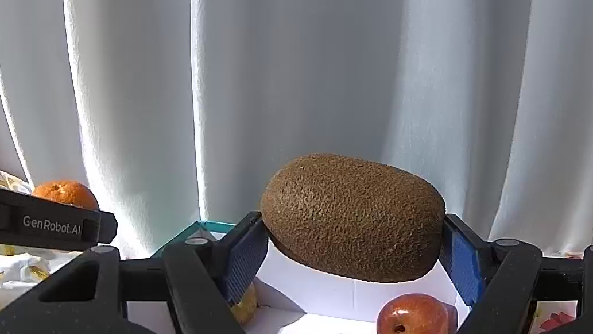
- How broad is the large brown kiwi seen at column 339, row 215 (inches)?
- It's about 1.4 inches across.
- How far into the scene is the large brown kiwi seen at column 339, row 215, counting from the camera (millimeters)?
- About 118 millimeters.
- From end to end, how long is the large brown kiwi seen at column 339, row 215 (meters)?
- About 0.055 meters.
